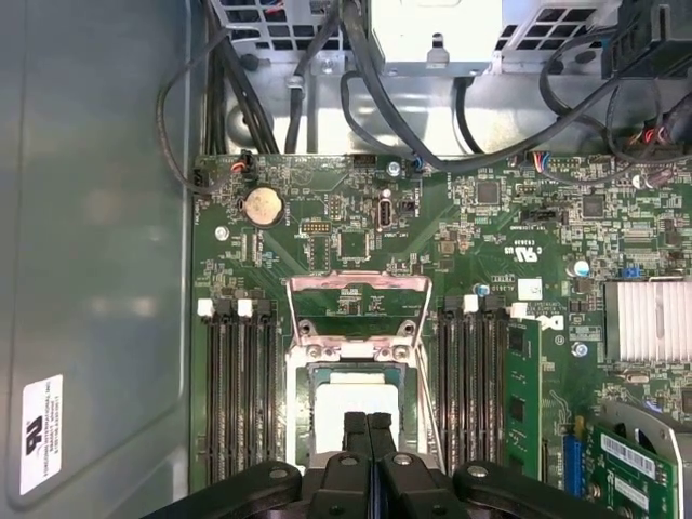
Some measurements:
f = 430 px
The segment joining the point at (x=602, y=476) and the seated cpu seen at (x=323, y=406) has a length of 0.137 meters.
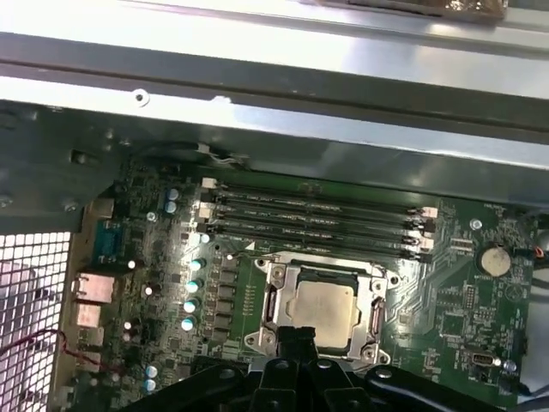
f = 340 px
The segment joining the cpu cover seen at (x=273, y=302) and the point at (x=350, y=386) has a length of 0.140 meters.
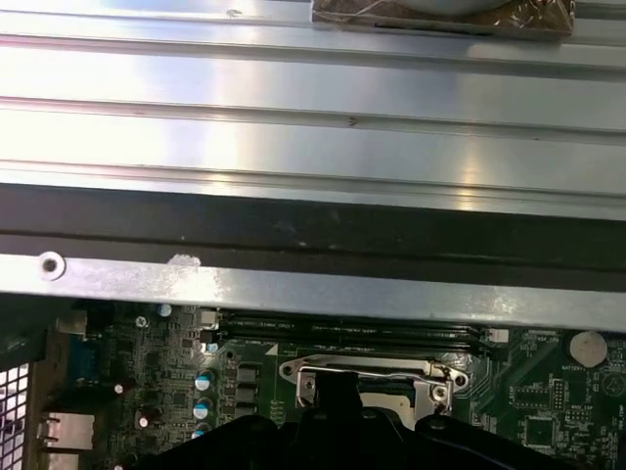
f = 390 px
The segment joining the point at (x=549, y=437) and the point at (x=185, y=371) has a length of 0.202 meters.
